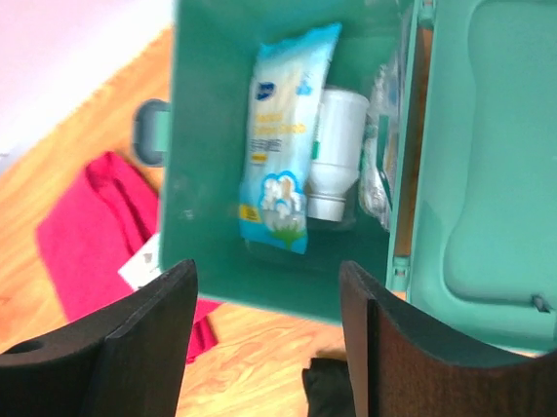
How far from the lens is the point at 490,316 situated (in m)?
0.236

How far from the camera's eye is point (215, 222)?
34.6cm

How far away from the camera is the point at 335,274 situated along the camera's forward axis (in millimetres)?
363

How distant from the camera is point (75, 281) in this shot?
46.2 cm

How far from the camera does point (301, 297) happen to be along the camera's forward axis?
11.15 inches

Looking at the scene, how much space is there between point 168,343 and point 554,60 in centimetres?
25.4

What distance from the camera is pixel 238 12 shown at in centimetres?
32.4

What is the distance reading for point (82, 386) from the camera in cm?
6.6

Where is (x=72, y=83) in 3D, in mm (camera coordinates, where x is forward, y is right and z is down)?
(470, -229, -139)

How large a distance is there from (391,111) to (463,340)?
0.222 m

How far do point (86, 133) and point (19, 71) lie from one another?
0.087 m

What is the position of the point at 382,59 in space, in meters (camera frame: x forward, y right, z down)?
(0.351, 0.087, -0.124)

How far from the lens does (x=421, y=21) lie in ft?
0.730

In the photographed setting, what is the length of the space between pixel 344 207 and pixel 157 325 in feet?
0.860

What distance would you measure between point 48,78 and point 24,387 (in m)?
0.477

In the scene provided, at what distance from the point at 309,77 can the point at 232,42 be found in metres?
0.073

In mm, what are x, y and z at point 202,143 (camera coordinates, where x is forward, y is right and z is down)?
(318, -57, -49)

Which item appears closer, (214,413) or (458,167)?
(458,167)

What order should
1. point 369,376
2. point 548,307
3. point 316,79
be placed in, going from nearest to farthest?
1. point 369,376
2. point 548,307
3. point 316,79

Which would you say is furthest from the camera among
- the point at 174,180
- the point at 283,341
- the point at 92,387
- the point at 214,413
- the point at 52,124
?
the point at 52,124

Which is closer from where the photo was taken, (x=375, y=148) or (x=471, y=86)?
(x=471, y=86)

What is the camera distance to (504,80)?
9.39 inches

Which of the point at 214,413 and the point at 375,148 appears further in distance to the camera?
the point at 214,413
